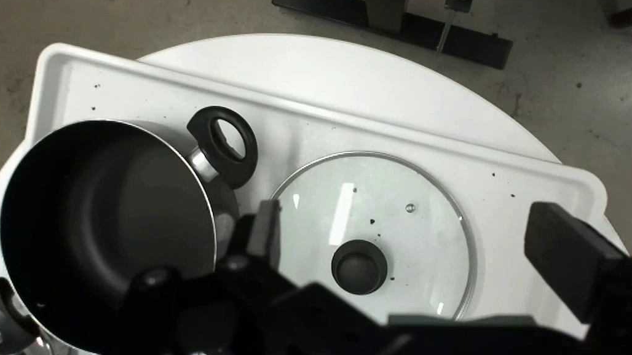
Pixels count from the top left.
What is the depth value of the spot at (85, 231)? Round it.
~57 centimetres
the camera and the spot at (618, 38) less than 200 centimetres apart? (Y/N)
Y
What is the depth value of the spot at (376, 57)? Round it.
~50 centimetres
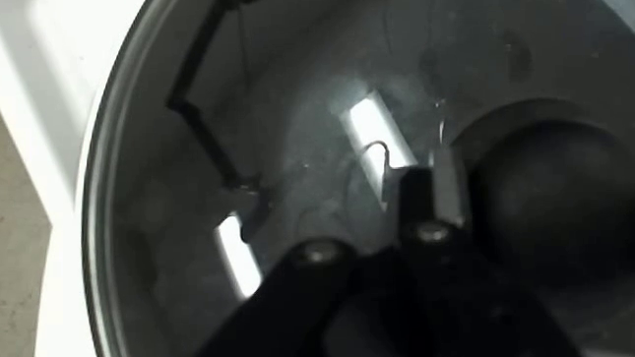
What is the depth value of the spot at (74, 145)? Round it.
~32 centimetres
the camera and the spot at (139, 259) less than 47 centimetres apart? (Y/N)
Y
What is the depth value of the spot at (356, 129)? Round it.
~20 centimetres
